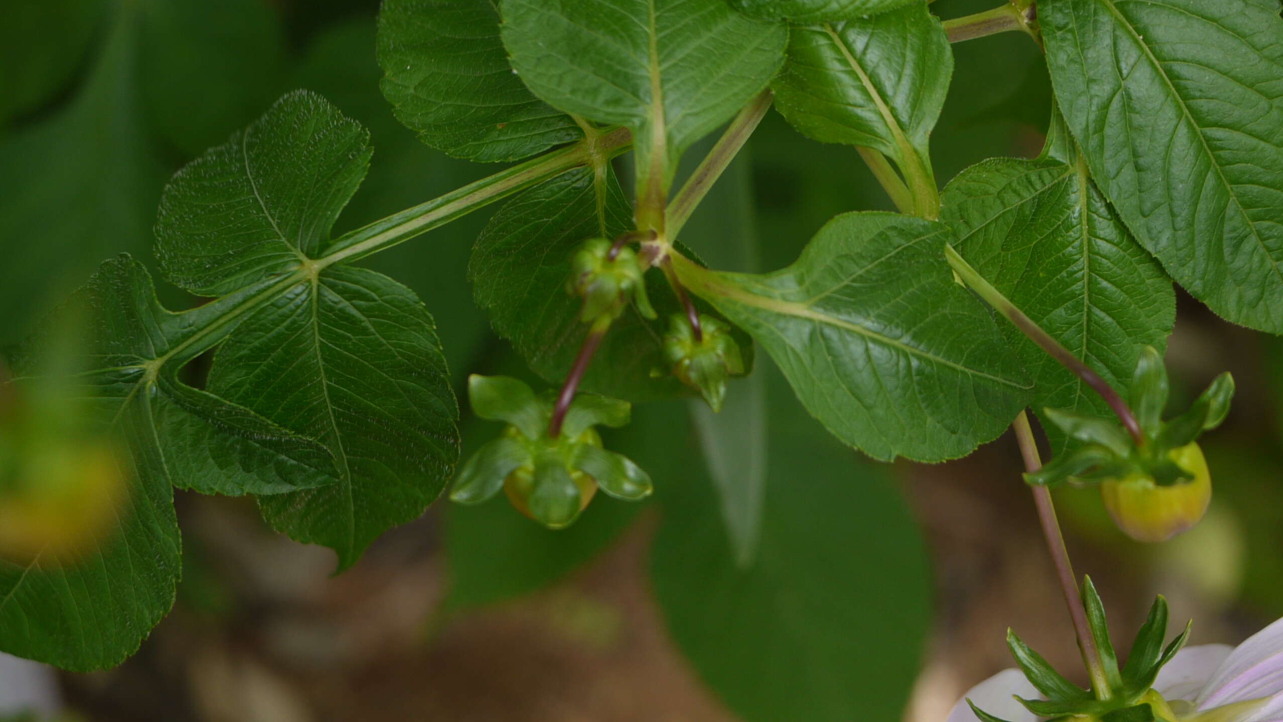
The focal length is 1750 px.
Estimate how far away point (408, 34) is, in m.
0.283
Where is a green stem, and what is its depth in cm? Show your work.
Pixel: (1045, 340)
Opposite edges: (945, 249), (1144, 435)
Size in pixels = sqrt((1144 - 945)^2 + (435 - 249)^2) = 272 px
Actual size ≈ 4.2 cm
Distance = focal length * actual size / size in pixels = 1750 * 4.2 / 272 = 27.0 cm
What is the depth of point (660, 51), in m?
0.261
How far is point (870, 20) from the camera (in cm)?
27.4
